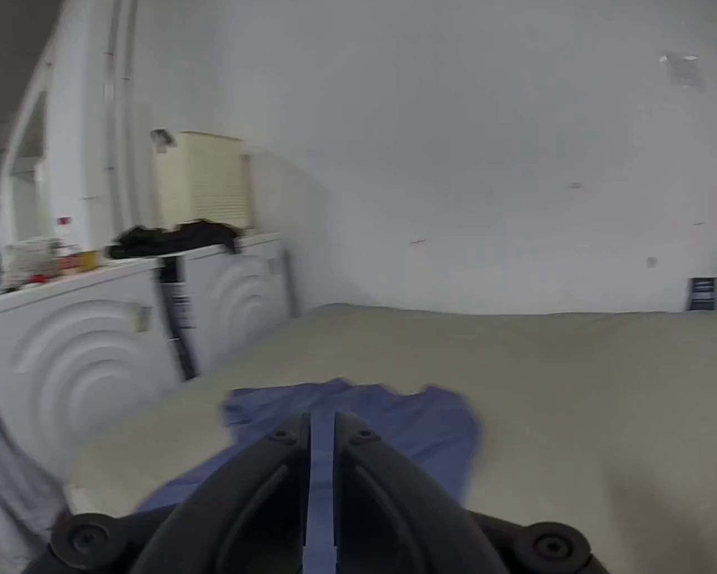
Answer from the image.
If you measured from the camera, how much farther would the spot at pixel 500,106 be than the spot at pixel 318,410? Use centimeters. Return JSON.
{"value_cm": 40.4}

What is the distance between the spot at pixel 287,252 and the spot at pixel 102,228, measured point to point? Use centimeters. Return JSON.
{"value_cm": 104.1}

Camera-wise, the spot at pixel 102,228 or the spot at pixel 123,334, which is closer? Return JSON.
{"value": "spot at pixel 123,334"}

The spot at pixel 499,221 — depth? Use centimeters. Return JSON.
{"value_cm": 111.9}

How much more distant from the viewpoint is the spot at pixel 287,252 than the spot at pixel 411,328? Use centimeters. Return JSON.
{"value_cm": 47.7}

